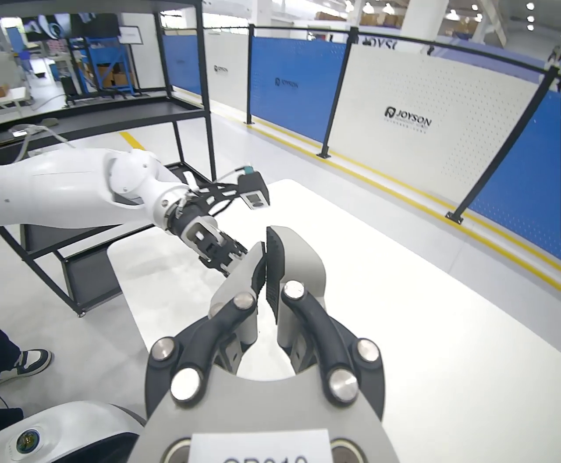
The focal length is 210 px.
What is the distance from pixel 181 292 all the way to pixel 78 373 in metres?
0.646

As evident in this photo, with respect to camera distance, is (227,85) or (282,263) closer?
(282,263)

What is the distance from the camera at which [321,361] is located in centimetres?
6.1

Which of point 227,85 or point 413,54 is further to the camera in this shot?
point 227,85

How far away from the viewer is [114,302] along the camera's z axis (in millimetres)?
862

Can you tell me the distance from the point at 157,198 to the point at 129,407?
726 mm

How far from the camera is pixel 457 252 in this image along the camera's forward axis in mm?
1323

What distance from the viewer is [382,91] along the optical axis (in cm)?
147.5

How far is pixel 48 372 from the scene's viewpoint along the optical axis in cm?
63.9

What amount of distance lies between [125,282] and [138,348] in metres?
0.541

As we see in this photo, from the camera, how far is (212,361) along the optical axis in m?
0.064

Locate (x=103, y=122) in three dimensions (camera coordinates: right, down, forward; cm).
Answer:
(-48.3, -30.2, 59.3)

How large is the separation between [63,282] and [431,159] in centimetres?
225.3

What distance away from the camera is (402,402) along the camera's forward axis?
0.971 ft

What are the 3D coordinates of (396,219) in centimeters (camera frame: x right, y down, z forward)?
(88.6, -6.0, 150.0)

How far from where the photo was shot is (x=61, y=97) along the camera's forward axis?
81.83 inches

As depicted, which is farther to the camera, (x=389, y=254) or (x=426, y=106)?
(x=426, y=106)
